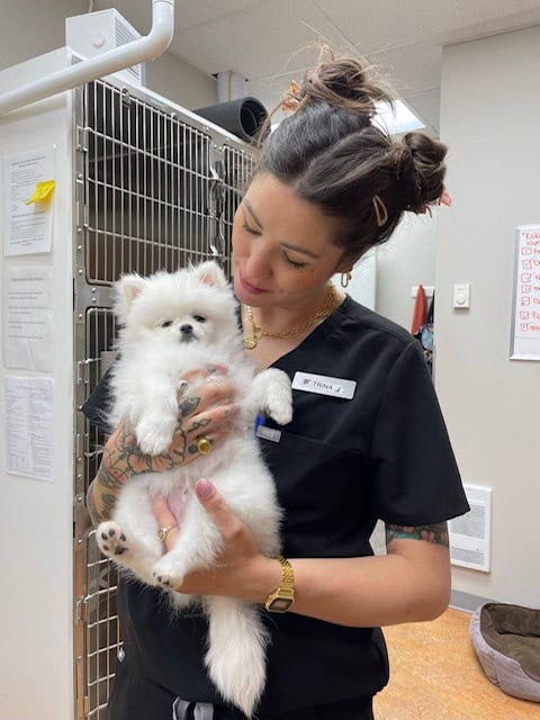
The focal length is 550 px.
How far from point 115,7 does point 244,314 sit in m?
2.08

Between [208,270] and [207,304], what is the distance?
4.2 inches

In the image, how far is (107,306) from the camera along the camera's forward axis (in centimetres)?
160

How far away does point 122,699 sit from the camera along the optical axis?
3.10 feet

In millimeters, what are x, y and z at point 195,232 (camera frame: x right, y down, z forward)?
(-269, -459, 1976)

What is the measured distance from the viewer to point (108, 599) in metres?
1.64

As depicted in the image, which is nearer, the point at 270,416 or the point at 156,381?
the point at 270,416

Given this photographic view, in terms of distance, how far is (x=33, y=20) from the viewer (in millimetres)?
2227

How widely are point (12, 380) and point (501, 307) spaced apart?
88.5 inches

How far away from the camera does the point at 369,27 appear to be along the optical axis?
2578mm

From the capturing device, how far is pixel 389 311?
4.65 metres

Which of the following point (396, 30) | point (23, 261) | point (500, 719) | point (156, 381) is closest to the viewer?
point (156, 381)

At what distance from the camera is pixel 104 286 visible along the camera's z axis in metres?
1.59

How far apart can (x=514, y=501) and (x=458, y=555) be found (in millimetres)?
407

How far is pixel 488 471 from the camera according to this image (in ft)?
9.19

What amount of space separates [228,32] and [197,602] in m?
2.64

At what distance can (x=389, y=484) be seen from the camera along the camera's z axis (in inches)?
32.2

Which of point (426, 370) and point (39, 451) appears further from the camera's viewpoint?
point (39, 451)

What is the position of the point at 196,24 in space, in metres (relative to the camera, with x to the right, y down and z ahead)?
(-0.35, -1.58, 2.58)

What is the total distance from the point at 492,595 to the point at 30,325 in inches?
100.0

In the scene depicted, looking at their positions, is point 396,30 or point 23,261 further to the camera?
point 396,30

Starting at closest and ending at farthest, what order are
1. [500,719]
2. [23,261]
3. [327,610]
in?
[327,610]
[23,261]
[500,719]

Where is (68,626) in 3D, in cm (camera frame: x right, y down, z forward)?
(-57, 75, 154)
